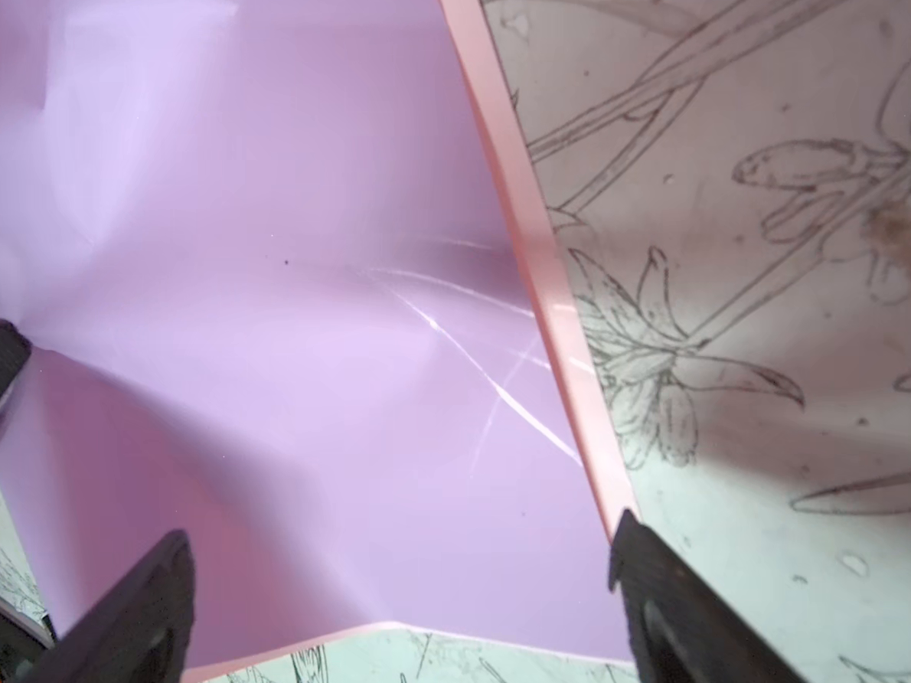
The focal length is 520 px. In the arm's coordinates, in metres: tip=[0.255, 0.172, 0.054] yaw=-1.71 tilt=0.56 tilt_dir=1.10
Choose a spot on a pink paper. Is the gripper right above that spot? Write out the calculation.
Pink paper: pixel (160, 99)
Spot straight below the gripper: (489, 429)
Error right in the image ≈ -0.096 m
Error up in the image ≈ 0.075 m
Image right, in the arm's axes = (cos(yaw), sin(yaw)) = (cos(-1.71), sin(-1.71)) = (-0.139, -0.990)
Image up, in the arm's axes = (-sin(yaw), cos(yaw)) = (0.990, -0.139)
Move = error right × image right + error up × image up = -0.096 × (-0.139, -0.990) + 0.075 × (0.990, -0.139) = (0.088, 0.085) m
Goal = tip + move = (0.255, 0.172) + (0.088, 0.085) = (0.343, 0.257) m
Length of the move = √(0.088² + 0.085²) = 0.122 m
Lined up (within 0.02 m)? 0.122 ≥ 0.02, so no
